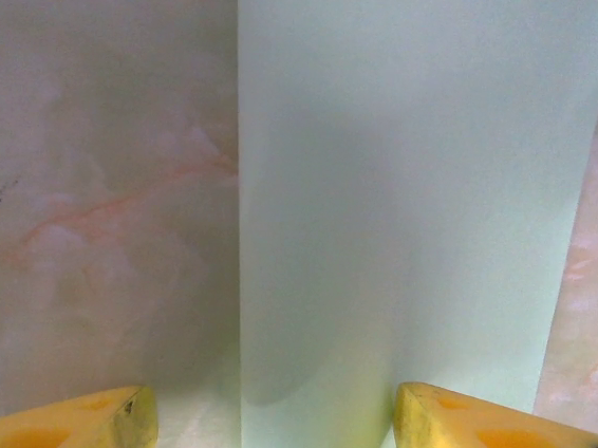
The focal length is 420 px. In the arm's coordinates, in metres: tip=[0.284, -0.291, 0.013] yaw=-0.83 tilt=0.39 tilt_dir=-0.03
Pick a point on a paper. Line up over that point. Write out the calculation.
Paper: at (416, 128)
Spot straight below the gripper: (271, 374)
Error right in the image ≈ 0.032 m
Error up in the image ≈ 0.055 m
Image right, in the arm's axes = (cos(yaw), sin(yaw)) = (cos(-0.83), sin(-0.83)) = (0.675, -0.738)
Image up, in the arm's axes = (-sin(yaw), cos(yaw)) = (0.738, 0.675)
Move = error right × image right + error up × image up = 0.032 × (0.675, -0.738) + 0.055 × (0.738, 0.675) = (0.062, 0.014) m
Goal = tip + move = (0.284, -0.291) + (0.062, 0.014) = (0.346, -0.277) m
Distance to move = √(0.062² + 0.014²) = 0.064 m
Already lined up (within 0.02 m)? 0.064 ≥ 0.02, so no
